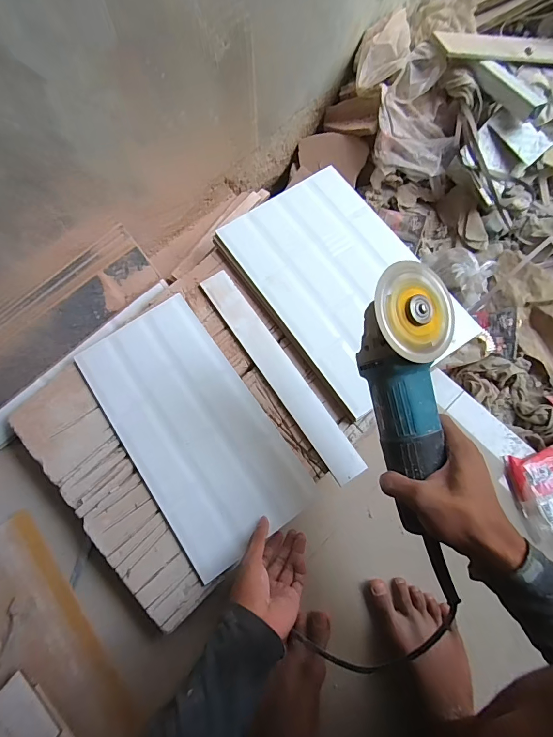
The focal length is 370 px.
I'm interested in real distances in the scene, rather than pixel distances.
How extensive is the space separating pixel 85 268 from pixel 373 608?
68.8cm

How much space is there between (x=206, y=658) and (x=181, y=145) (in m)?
0.704

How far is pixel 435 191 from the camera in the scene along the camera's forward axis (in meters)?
0.759

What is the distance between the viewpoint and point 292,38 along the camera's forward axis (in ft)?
2.018

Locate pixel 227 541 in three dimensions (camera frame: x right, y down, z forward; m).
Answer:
(-0.066, 0.235, 0.495)

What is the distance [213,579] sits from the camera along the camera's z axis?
483 millimetres

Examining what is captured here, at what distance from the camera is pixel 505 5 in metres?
0.686

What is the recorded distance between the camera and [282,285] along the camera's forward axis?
1.988 ft

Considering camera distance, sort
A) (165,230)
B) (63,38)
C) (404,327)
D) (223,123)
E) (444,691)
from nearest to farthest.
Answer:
1. (404,327)
2. (63,38)
3. (444,691)
4. (223,123)
5. (165,230)

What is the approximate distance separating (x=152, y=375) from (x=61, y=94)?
36.0 cm

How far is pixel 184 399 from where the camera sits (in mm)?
566

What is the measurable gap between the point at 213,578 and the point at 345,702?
0.924ft

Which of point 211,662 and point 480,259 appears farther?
point 480,259

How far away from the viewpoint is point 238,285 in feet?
2.064

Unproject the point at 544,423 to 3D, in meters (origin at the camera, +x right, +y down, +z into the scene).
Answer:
(0.458, 0.095, 0.631)

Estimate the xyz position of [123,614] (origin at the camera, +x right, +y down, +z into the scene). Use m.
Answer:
(-0.231, 0.372, 0.547)

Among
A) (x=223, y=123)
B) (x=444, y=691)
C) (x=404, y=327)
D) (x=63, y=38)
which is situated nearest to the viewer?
(x=404, y=327)

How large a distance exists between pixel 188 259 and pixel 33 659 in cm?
67.6

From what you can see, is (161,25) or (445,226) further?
(445,226)

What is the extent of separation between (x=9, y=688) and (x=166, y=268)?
0.673m

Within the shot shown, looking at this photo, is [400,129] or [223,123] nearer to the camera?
[223,123]

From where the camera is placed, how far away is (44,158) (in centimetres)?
47.3

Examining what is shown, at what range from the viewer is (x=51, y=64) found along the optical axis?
1.352 feet
